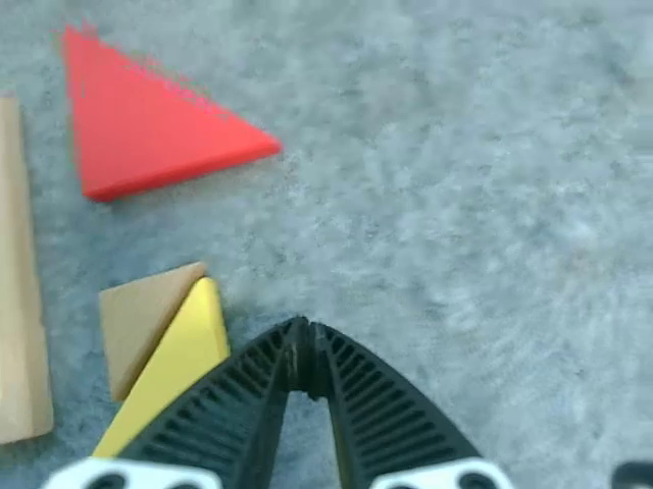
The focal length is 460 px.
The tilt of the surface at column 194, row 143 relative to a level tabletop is 1 degree.
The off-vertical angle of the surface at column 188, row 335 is 85 degrees.
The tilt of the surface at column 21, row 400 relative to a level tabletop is 3 degrees.
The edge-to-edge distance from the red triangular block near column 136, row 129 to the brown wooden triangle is 1 in.
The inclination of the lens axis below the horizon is 76 degrees.
